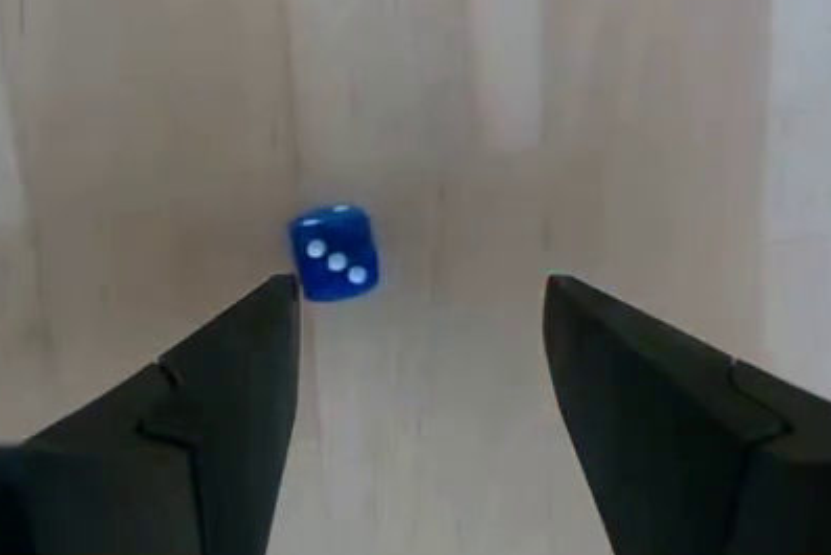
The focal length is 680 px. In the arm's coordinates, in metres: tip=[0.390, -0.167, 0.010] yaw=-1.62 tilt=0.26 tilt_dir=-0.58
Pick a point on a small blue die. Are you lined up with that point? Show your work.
Small blue die: at (331, 254)
Spot straight below the gripper: (408, 274)
Offset right in the picture ≈ -0.014 m
Offset up in the picture ≈ 0.005 m
Picture right, in the arm's axes = (cos(yaw), sin(yaw)) = (cos(-1.62), sin(-1.62)) = (-0.049, -0.999)
Picture up, in the arm's axes = (-sin(yaw), cos(yaw)) = (0.999, -0.049)
Move = offset right × picture right + offset up × picture up = -0.014 × (-0.049, -0.999) + 0.005 × (0.999, -0.049) = (0.006, 0.014) m
Target = tip + move = (0.390, -0.167) + (0.006, 0.014) = (0.396, -0.153) m
Distance to move = √(0.006² + 0.014²) = 0.015 m
Lined up (within 0.02 m)? 0.015 < 0.02, so yes
